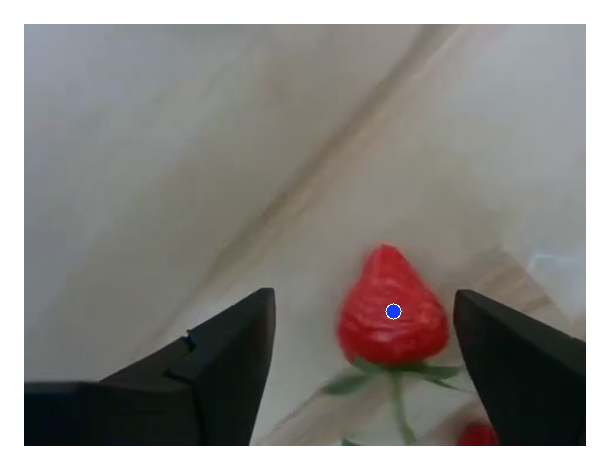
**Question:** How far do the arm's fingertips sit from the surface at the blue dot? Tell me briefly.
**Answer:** Approximately 1.2 cm.

